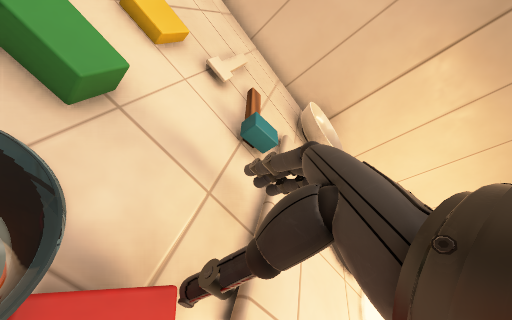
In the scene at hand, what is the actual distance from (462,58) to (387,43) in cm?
16.2

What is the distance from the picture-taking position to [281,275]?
189mm

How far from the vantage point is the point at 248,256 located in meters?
0.091

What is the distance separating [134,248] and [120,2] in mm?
243

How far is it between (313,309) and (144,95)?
25.7 cm

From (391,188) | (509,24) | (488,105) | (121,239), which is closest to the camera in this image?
(391,188)

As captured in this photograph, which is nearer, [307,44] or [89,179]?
[89,179]

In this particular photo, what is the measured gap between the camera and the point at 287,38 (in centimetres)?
51.4

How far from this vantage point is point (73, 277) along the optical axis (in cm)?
10.0

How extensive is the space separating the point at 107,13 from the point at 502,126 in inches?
32.02

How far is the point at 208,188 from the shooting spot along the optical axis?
19.1 centimetres

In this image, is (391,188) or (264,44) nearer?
(391,188)

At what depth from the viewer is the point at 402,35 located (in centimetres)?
46.0

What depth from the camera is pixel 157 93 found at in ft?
0.650

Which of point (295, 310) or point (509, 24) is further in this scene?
point (509, 24)

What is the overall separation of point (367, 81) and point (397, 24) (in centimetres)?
12.4

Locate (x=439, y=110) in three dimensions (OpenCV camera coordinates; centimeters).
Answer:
(46.4, -12.5, 52.1)

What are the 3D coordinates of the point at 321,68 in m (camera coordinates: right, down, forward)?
(0.169, -0.236, 0.532)

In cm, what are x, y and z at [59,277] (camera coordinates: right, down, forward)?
(-9.2, 5.5, 9.7)

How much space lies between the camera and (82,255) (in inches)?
4.17

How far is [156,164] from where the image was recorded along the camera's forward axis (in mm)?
162

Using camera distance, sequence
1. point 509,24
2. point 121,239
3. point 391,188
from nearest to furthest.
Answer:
point 391,188, point 121,239, point 509,24

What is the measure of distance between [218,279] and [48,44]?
0.502ft
